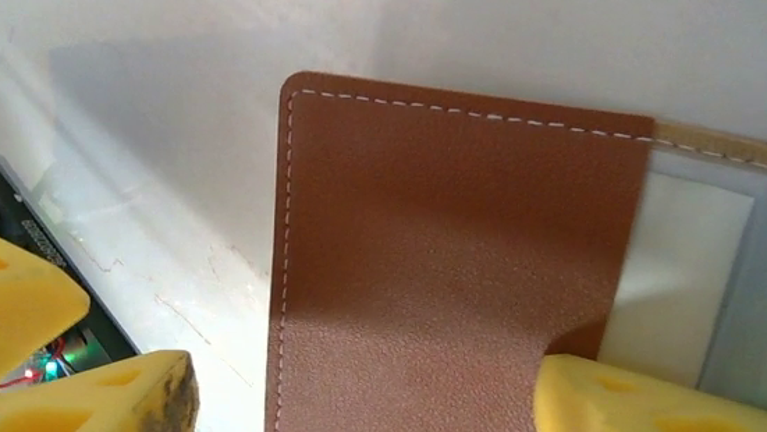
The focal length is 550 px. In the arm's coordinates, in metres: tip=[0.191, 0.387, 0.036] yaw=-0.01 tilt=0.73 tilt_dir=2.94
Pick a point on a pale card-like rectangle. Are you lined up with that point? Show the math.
Pale card-like rectangle: at (677, 265)
Spot straight below the gripper: (419, 338)
Error right in the image ≈ 0.038 m
Error up in the image ≈ 0.024 m
Image right, in the arm's axes = (cos(yaw), sin(yaw)) = (cos(-0.01), sin(-0.01)) = (1.000, -0.010)
Image up, in the arm's axes = (-sin(yaw), cos(yaw)) = (0.010, 1.000)
Move = error right × image right + error up × image up = 0.038 × (1.000, -0.010) + 0.024 × (0.010, 1.000) = (0.038, 0.024) m
Goal = tip + move = (0.191, 0.387) + (0.038, 0.024) = (0.229, 0.411) m
Distance to move = √(0.038² + 0.024²) = 0.045 m
Lined up (within 0.02 m)? 0.045 ≥ 0.02, so no
